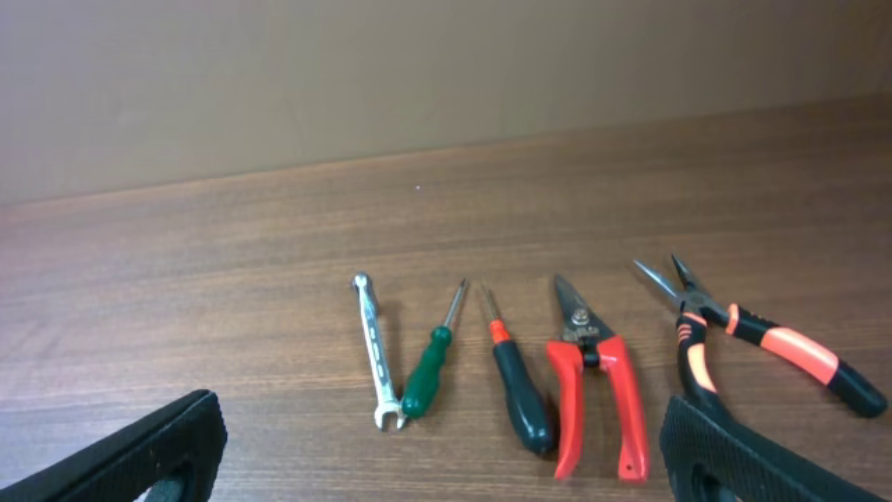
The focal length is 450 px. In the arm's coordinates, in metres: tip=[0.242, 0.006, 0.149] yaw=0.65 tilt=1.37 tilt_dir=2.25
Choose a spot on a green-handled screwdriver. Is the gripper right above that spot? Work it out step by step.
Green-handled screwdriver: at (423, 385)
Where the gripper would land: below the picture
Error right in the picture ≈ -0.032 m
Error up in the picture ≈ 0.123 m
Picture right, in the arm's axes = (cos(yaw), sin(yaw)) = (cos(0.65), sin(0.65)) = (0.796, 0.605)
Picture up, in the arm's axes = (-sin(yaw), cos(yaw)) = (-0.605, 0.796)
Move = error right * picture right + error up * picture up = -0.032 * (0.796, 0.605) + 0.123 * (-0.605, 0.796) = (-0.100, 0.079) m
Target = tip + move = (0.242, 0.006) + (-0.100, 0.079) = (0.142, 0.085) m
Distance to move = sqrt((-0.100)^2 + 0.079^2) = 0.127 m
Lined up (within 0.02 m)? 0.127 >= 0.02, so no
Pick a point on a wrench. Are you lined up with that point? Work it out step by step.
Wrench: at (388, 403)
Where the gripper would land: below the picture
Error right in the picture ≈ -0.056 m
Error up in the picture ≈ 0.117 m
Picture right, in the arm's axes = (cos(yaw), sin(yaw)) = (cos(0.65), sin(0.65)) = (0.796, 0.605)
Picture up, in the arm's axes = (-sin(yaw), cos(yaw)) = (-0.605, 0.796)
Move = error right * picture right + error up * picture up = -0.056 * (0.796, 0.605) + 0.117 * (-0.605, 0.796) = (-0.115, 0.059) m
Target = tip + move = (0.242, 0.006) + (-0.115, 0.059) = (0.127, 0.065) m
Distance to move = sqrt((-0.115)^2 + 0.059^2) = 0.129 m
Lined up (within 0.02 m)? 0.129 >= 0.02, so no
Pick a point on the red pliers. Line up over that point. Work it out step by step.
Red pliers: at (590, 347)
Where the gripper would land: below the picture
Error right in the picture ≈ 0.077 m
Error up in the picture ≈ 0.145 m
Picture right, in the arm's axes = (cos(yaw), sin(yaw)) = (cos(0.65), sin(0.65)) = (0.796, 0.605)
Picture up, in the arm's axes = (-sin(yaw), cos(yaw)) = (-0.605, 0.796)
Move = error right * picture right + error up * picture up = 0.077 * (0.796, 0.605) + 0.145 * (-0.605, 0.796) = (-0.026, 0.162) m
Target = tip + move = (0.242, 0.006) + (-0.026, 0.162) = (0.216, 0.168) m
Distance to move = sqrt((-0.026)^2 + 0.162^2) = 0.164 m
Lined up before moving (within 0.02 m)? 0.164 >= 0.02, so no
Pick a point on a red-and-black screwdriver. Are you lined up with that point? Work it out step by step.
Red-and-black screwdriver: at (527, 412)
Where the gripper would land: below the picture
Error right in the picture ≈ 0.029 m
Error up in the picture ≈ 0.096 m
Picture right, in the arm's axes = (cos(yaw), sin(yaw)) = (cos(0.65), sin(0.65)) = (0.796, 0.605)
Picture up, in the arm's axes = (-sin(yaw), cos(yaw)) = (-0.605, 0.796)
Move = error right * picture right + error up * picture up = 0.029 * (0.796, 0.605) + 0.096 * (-0.605, 0.796) = (-0.035, 0.094) m
Target = tip + move = (0.242, 0.006) + (-0.035, 0.094) = (0.207, 0.100) m
Distance to move = sqrt((-0.035)^2 + 0.094^2) = 0.100 m
Lined up (within 0.02 m)? 0.100 >= 0.02, so no
